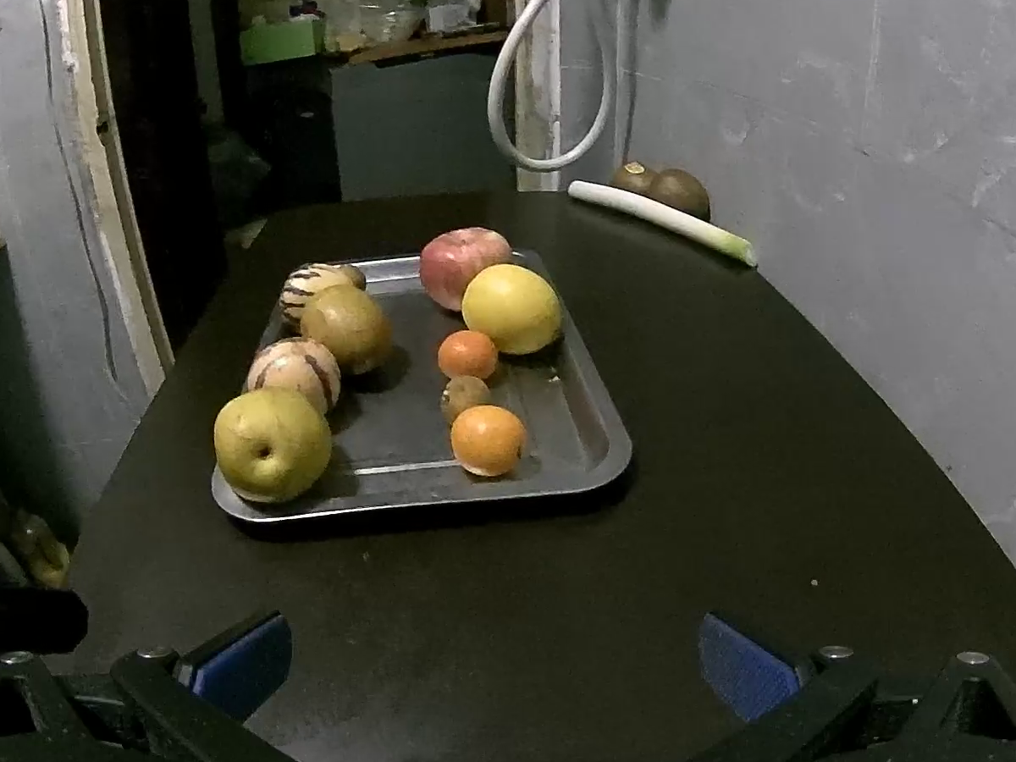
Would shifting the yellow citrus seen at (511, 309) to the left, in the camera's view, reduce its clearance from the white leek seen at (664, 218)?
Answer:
No
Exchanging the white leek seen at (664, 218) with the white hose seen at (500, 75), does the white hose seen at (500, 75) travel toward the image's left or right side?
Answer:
Right
